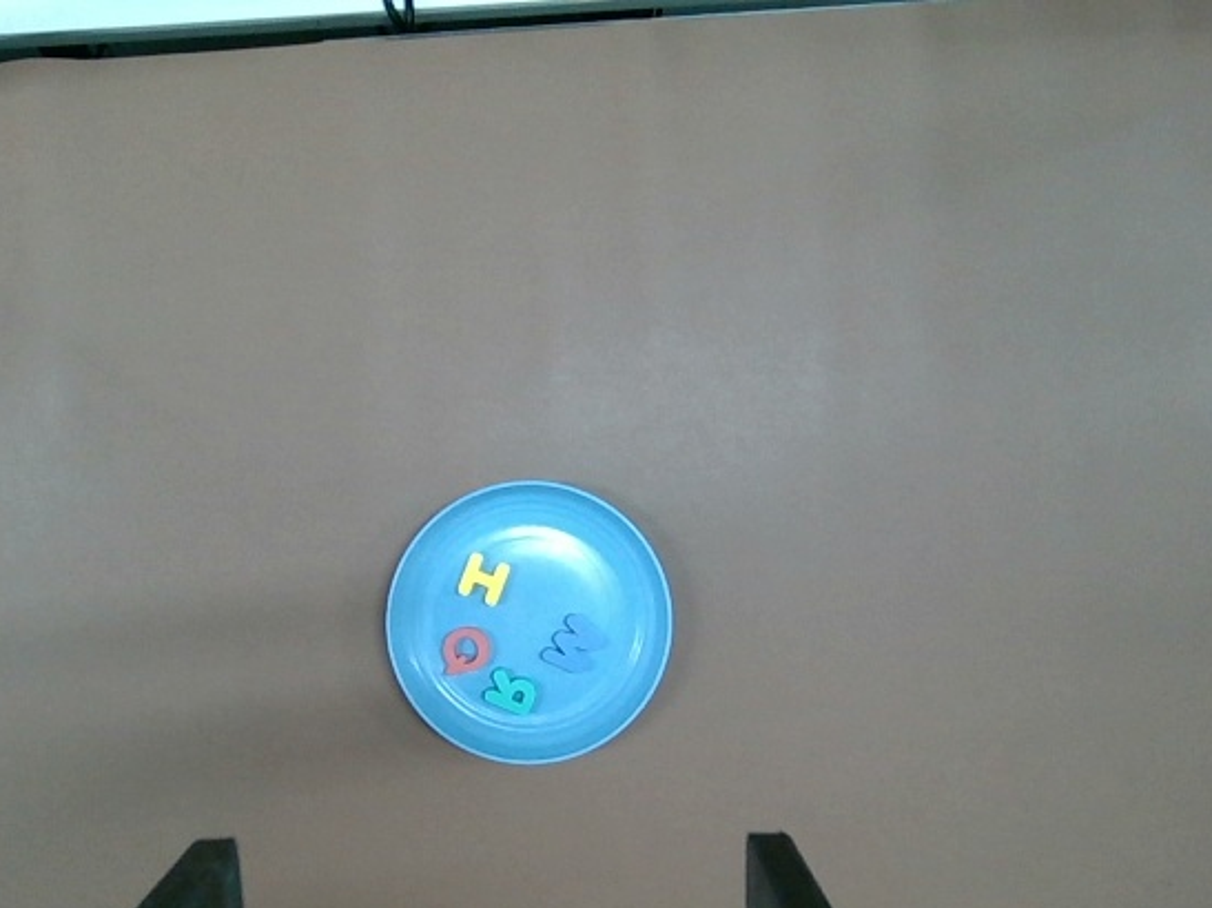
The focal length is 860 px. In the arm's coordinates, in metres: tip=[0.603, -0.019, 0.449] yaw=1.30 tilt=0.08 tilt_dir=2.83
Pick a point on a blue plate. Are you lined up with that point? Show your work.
Blue plate: pixel (530, 596)
Going straight down, the gripper lands at: (529, 594)
Offset right in the picture ≈ 0.001 m
Offset up in the picture ≈ -0.002 m
Picture right, in the arm's axes = (cos(yaw), sin(yaw)) = (cos(1.30), sin(1.30)) = (0.267, 0.964)
Picture up, in the arm's axes = (-sin(yaw), cos(yaw)) = (-0.964, 0.267)
Move = offset right * picture right + offset up * picture up = 0.001 * (0.267, 0.964) + (-0.002) * (-0.964, 0.267) = (0.002, 0.000) m
Target = tip + move = (0.603, -0.019) + (0.002, 0.000) = (0.605, -0.019) m
Distance to move = sqrt(0.002^2 + 0.000^2) = 0.002 m
Lined up (within 0.02 m)? 0.002 < 0.02, so yes
